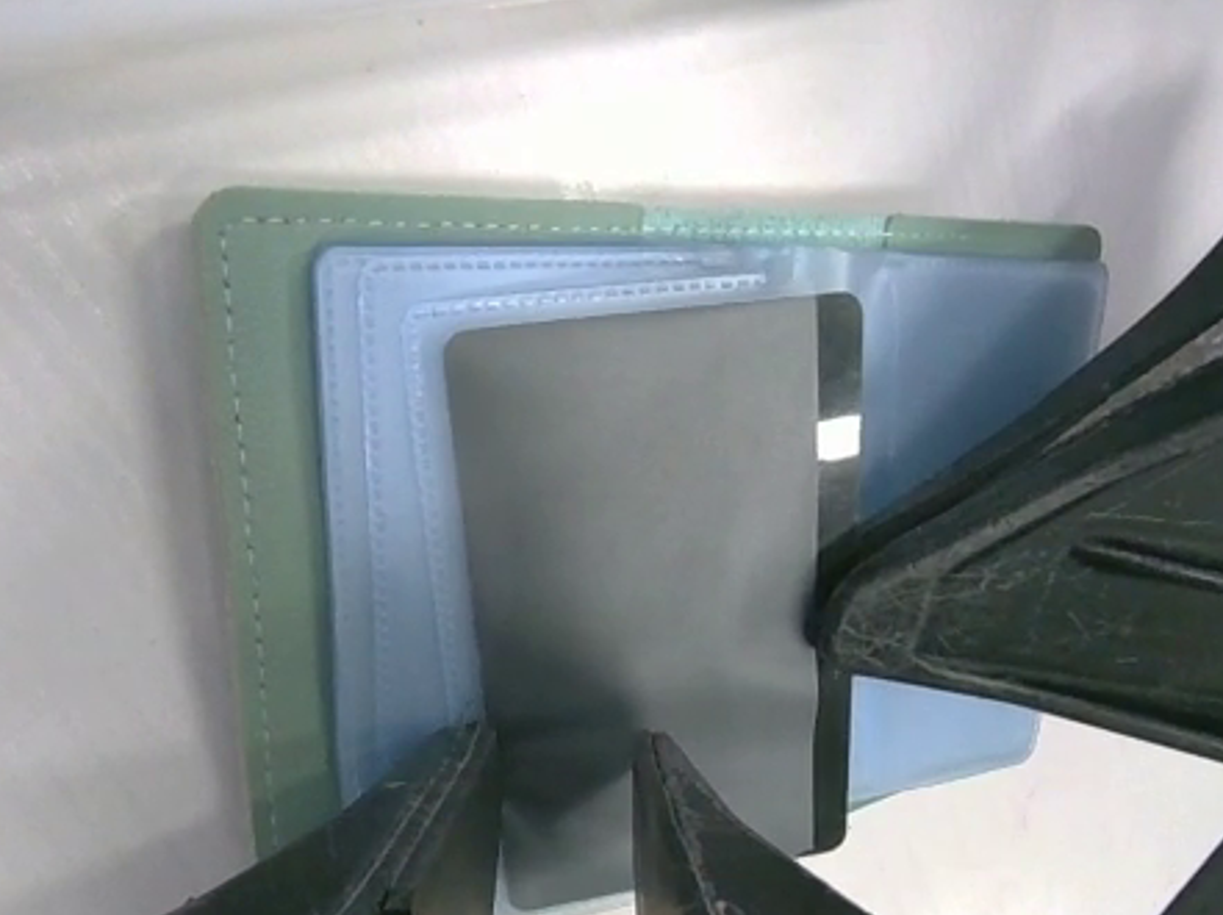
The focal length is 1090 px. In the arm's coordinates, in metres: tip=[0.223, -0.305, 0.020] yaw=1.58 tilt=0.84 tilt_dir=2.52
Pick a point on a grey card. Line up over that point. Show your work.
Grey card: pixel (636, 453)
Going straight down, the gripper lands at: (533, 719)
Offset right in the image ≈ 0.014 m
Offset up in the image ≈ 0.037 m
Image right, in the arm's axes = (cos(yaw), sin(yaw)) = (cos(1.58), sin(1.58)) = (-0.009, 1.000)
Image up, in the arm's axes = (-sin(yaw), cos(yaw)) = (-1.000, -0.009)
Move = offset right × image right + offset up × image up = 0.014 × (-0.009, 1.000) + 0.037 × (-1.000, -0.009) = (-0.037, 0.014) m
Goal = tip + move = (0.223, -0.305) + (-0.037, 0.014) = (0.186, -0.291) m
Distance to move = √((-0.037)² + 0.014²) = 0.040 m
Already lined up (within 0.02 m)? 0.040 ≥ 0.02, so no
